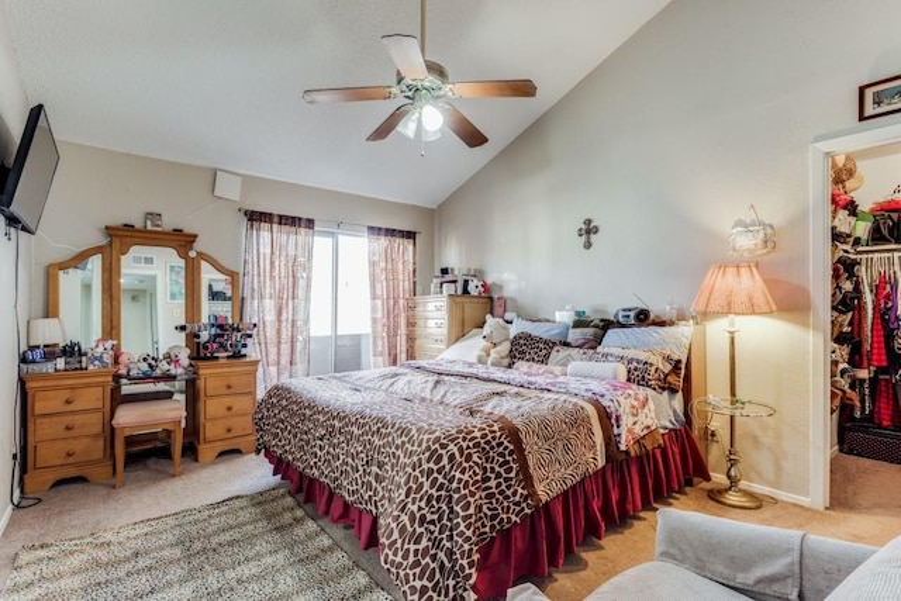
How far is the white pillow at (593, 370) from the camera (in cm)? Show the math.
Opposite edges: (567, 366), (627, 373)
Actual size ≈ 38.1 cm
Size in pixels = sqrt((627 - 567)^2 + (373 - 366)^2) = 60 px
Focal length ≈ 430 px
Distance from the camera = focal length * actual size / size in pixels = 430 * 38.1 / 60 = 273.1 cm
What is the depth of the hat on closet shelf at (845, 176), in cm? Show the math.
Opposite edges: (847, 154), (847, 193)
Actual size ≈ 26.2 cm
Size in pixels = 193 - 154 = 39 px
Distance from the camera = focal length * actual size / size in pixels = 430 * 26.2 / 39 = 288.9 cm
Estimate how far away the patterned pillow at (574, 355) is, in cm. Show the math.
Opposite edges: (550, 355), (592, 359)
Actual size ≈ 31.3 cm
Size in pixels = sqrt((592 - 550)^2 + (359 - 355)^2) = 42 px
Distance from the camera = focal length * actual size / size in pixels = 430 * 31.3 / 42 = 320.5 cm
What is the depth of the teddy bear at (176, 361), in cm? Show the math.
Opposite edges: (177, 344), (177, 375)
Actual size ≈ 25.3 cm
Size in pixels = 375 - 344 = 31 px
Distance from the camera = focal length * actual size / size in pixels = 430 * 25.3 / 31 = 350.9 cm
